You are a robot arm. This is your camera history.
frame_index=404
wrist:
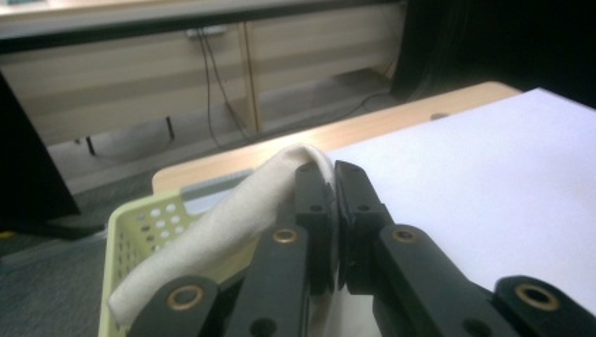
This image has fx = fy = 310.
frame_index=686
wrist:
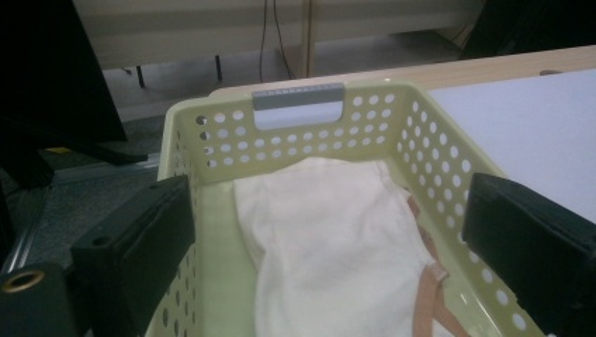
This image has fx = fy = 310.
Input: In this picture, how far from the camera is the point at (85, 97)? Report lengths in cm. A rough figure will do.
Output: 97 cm.
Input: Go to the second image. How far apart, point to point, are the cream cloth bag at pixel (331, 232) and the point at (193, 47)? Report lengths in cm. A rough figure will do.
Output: 126 cm.
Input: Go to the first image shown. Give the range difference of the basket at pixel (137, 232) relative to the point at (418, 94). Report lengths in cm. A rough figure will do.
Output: -132 cm.
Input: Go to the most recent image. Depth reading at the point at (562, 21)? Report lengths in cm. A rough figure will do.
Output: 117 cm.
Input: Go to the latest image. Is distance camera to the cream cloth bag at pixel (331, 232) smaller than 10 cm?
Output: No.
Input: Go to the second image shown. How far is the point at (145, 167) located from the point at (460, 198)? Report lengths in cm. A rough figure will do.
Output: 115 cm.
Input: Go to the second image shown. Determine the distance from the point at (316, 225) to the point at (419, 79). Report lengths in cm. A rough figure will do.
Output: 34 cm.
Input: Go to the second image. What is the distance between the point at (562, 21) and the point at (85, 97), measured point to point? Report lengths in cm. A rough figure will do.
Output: 175 cm.
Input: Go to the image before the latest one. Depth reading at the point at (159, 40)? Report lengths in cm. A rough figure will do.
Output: 120 cm.
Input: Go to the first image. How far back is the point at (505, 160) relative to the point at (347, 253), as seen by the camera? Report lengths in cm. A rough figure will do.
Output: 39 cm.
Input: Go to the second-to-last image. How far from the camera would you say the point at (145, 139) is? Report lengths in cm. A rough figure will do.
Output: 162 cm.
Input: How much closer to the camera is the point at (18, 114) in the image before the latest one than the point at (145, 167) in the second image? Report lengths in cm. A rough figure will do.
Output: 29 cm.
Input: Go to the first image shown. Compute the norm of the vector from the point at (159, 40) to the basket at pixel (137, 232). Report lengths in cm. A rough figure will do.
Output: 113 cm.
